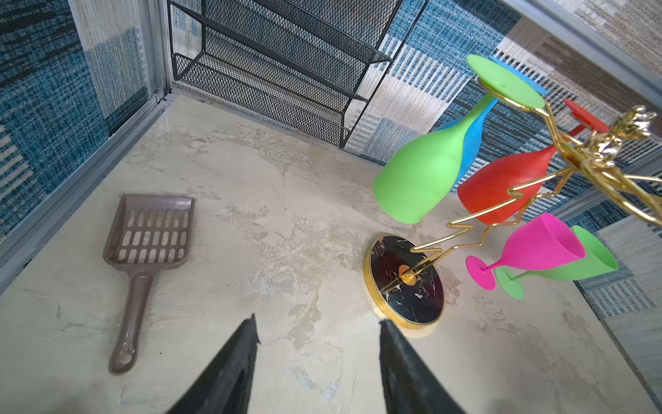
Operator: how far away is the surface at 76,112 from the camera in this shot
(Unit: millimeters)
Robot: I'd estimate 353 mm.
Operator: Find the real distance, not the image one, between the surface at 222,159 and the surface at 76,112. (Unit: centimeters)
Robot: About 21.3 cm apart.
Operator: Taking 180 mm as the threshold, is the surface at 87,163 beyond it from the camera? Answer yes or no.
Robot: yes
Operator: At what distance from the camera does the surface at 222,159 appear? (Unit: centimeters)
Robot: Around 44.2 cm.
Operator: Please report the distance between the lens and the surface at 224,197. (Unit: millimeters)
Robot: I'd say 394 mm.
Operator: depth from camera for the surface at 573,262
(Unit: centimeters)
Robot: It's roughly 41.9 cm from the lens.
